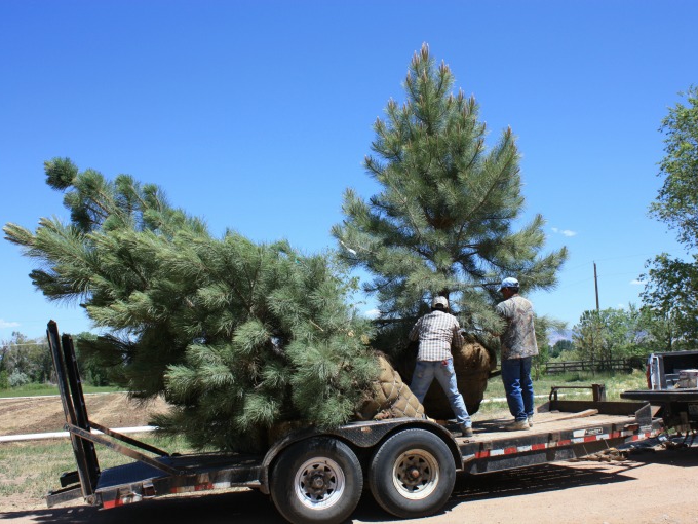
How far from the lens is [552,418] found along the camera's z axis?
8471mm

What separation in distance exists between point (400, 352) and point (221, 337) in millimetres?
2666

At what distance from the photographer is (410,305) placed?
814cm

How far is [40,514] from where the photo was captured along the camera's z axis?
752 cm

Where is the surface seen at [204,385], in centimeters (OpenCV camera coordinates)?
(-128, 110, 595)

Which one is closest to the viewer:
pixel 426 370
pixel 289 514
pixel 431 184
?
pixel 289 514

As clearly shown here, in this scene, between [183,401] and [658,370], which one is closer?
[183,401]

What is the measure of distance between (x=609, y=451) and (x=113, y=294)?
6556 mm

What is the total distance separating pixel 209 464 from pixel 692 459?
6.30 m

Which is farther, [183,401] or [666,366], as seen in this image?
[666,366]

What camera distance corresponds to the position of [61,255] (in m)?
6.76

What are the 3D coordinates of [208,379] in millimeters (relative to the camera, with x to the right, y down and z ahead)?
(-1211, 1016, 5788)

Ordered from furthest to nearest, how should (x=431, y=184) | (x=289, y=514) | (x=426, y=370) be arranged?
(x=431, y=184), (x=426, y=370), (x=289, y=514)

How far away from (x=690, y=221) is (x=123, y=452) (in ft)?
85.5

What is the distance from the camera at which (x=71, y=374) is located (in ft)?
22.7

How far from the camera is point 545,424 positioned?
25.6 ft

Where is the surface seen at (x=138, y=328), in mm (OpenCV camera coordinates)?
(-2081, 653, 6608)

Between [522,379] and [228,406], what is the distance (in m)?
3.59

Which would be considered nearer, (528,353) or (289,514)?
(289,514)

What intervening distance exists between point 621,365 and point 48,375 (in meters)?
47.8

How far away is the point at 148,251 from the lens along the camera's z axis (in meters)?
6.31

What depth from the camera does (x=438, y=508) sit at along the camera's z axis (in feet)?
21.2

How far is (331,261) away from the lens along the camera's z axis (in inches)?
255
